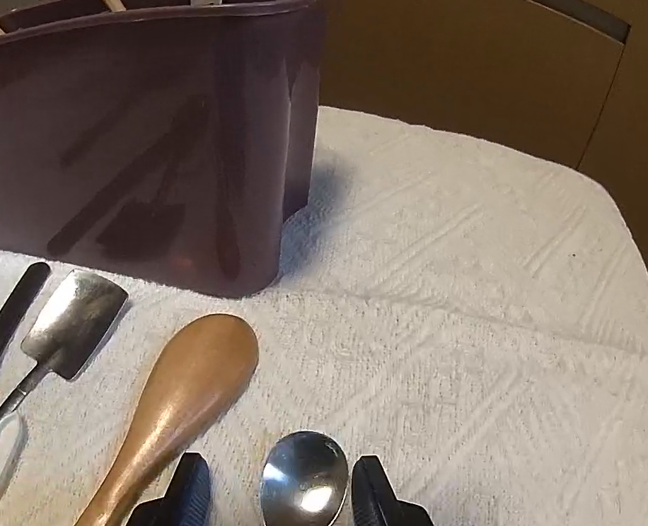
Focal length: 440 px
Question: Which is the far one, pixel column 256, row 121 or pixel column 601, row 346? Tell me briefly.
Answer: pixel column 601, row 346

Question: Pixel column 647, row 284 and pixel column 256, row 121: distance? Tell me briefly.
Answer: Roughly 23.0 cm in a straight line.

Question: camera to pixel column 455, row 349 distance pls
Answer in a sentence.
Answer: Pixel column 455, row 349 sits about 15.6 cm away.

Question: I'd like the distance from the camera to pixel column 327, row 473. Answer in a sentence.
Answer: I'd say 11.3 cm.

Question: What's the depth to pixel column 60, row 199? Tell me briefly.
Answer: Looks like 14.1 cm.

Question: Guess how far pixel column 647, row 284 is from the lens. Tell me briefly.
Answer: Estimated at 20.5 cm.

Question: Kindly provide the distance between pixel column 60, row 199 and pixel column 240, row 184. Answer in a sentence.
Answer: I'd say 7.3 cm.

